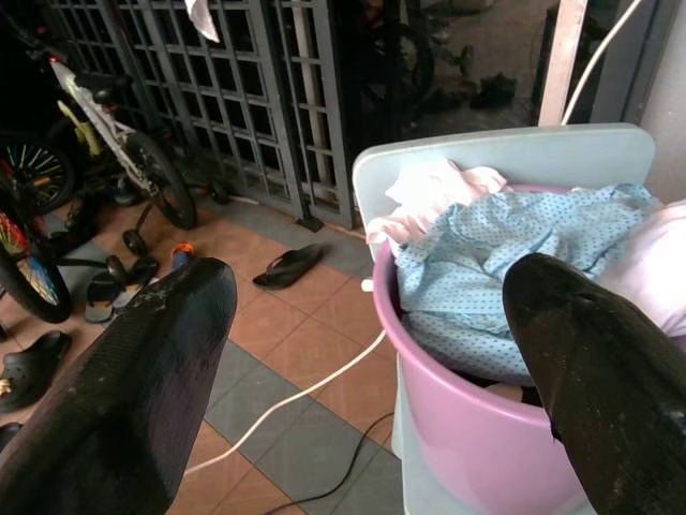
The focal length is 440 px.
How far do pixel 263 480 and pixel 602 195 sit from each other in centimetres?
80.6

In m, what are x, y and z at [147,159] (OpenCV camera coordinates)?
(-0.660, -0.327, 1.421)

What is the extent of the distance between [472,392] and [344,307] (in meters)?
0.860

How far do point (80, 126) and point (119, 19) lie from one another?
1.398ft

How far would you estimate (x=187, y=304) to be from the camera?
74 mm

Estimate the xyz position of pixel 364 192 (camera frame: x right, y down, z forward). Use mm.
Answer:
(22, -85, 560)

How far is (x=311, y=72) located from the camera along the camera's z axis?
1184 mm

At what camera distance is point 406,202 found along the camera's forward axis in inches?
20.03

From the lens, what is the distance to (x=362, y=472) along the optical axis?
0.879 metres

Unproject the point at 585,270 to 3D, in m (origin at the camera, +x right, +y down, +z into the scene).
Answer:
(0.218, 0.011, 0.398)

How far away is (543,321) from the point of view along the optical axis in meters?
0.084

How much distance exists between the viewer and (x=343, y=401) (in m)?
0.982

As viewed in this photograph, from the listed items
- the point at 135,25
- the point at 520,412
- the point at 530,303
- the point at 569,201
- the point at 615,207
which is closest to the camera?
the point at 530,303

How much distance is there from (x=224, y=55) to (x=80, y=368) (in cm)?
143.3

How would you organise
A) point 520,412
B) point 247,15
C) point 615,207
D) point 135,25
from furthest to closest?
1. point 135,25
2. point 247,15
3. point 615,207
4. point 520,412

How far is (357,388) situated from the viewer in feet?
3.288

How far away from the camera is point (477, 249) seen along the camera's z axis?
469 millimetres

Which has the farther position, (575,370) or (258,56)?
(258,56)

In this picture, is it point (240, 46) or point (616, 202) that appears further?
point (240, 46)

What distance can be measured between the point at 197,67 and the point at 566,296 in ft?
5.227

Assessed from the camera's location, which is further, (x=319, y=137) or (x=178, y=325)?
(x=319, y=137)

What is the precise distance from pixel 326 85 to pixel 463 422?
999 millimetres

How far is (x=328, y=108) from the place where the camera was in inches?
46.58
